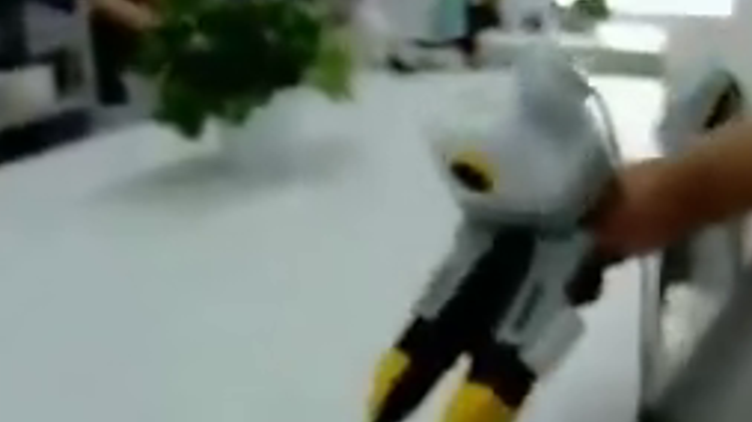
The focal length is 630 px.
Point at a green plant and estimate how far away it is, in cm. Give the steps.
Location: (221, 54)
Endpoints: (144, 71), (325, 23)
Apparent size = sqrt((325 - 144)^2 + (71 - 23)^2) = 187 px
True size: about 28.2 cm
Depth = focal length * true size / apparent size = 630 * 28.2 / 187 = 95.0 cm
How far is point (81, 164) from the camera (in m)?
1.138
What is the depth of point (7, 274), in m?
0.666
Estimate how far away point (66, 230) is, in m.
0.792
